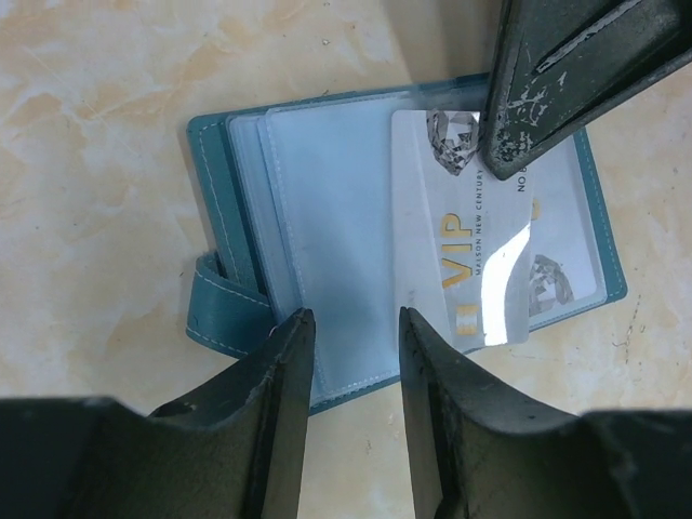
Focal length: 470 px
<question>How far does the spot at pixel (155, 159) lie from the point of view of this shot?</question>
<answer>Maybe 14.7 centimetres.</answer>
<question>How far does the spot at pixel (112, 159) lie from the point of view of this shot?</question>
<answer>Maybe 14.4 centimetres.</answer>
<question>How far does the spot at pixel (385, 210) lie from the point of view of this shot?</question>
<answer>Maybe 16.1 centimetres.</answer>
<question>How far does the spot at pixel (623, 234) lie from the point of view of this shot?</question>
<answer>Maybe 20.9 centimetres.</answer>
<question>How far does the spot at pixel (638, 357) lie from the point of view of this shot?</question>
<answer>Maybe 21.3 centimetres.</answer>
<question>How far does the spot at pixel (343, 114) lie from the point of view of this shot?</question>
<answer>Maybe 15.6 centimetres.</answer>
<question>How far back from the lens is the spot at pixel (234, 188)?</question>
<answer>I'd say 14.8 centimetres.</answer>
